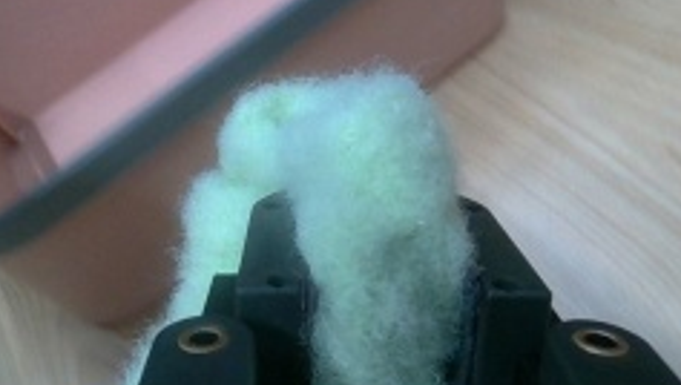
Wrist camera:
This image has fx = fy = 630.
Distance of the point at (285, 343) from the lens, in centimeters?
7.7 centimeters
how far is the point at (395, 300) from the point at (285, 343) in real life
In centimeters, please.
1.5 centimeters
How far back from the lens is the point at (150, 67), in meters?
0.366 meters
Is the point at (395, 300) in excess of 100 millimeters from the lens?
no
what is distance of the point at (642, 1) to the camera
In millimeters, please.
290 millimeters
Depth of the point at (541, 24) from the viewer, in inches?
11.8 inches
